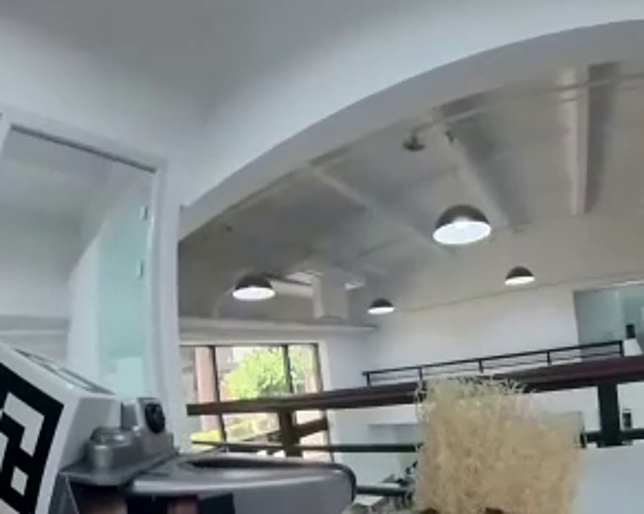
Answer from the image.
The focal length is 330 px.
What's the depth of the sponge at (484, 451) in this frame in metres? 0.09
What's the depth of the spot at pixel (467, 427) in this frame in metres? 0.09
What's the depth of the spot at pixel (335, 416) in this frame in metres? 7.09
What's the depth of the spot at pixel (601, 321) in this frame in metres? 4.81
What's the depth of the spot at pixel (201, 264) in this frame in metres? 5.72
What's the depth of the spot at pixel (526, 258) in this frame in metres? 5.78
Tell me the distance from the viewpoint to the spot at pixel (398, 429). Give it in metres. 6.30
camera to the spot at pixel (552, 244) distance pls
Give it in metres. 5.50
